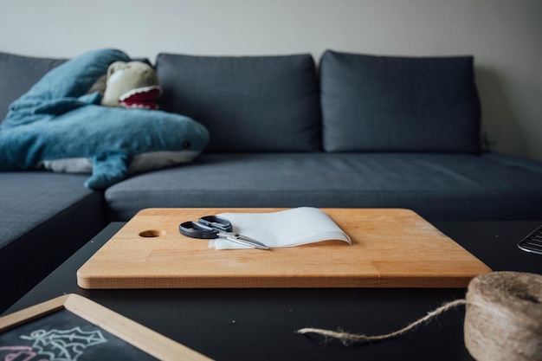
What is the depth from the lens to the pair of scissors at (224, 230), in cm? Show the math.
Edge pixels: (180, 233), (269, 247)
Physical size across the line of sight ≈ 14.8 cm
Apparent size = √((269 - 180)² + (247 - 233)²) = 90 px
Focal length ≈ 400 px
Distance from the camera = focal length × physical size / apparent size = 400 × 14.8 / 90 = 65.8 cm
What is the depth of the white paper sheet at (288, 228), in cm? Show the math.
Edge pixels: (209, 245), (350, 237)
Physical size across the line of sight ≈ 23.9 cm
Apparent size = √((350 - 209)² + (245 - 237)²) = 141 px
Distance from the camera = focal length × physical size / apparent size = 400 × 23.9 / 141 = 67.8 cm
